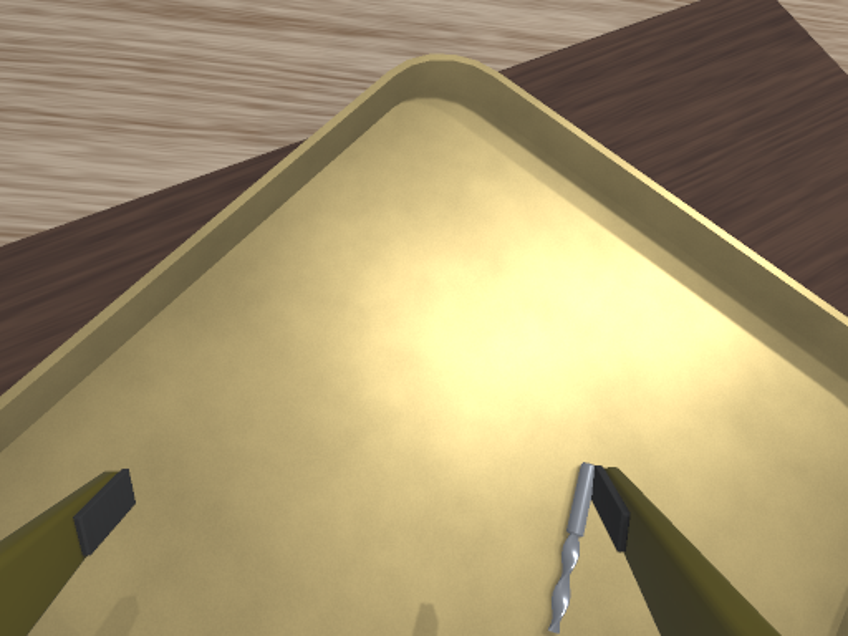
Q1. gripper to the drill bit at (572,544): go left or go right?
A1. Right.

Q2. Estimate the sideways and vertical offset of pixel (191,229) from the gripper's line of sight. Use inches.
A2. 3.6 inches to the left and 1.4 inches up.

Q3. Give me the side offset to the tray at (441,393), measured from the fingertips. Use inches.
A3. 0.8 inches to the right.

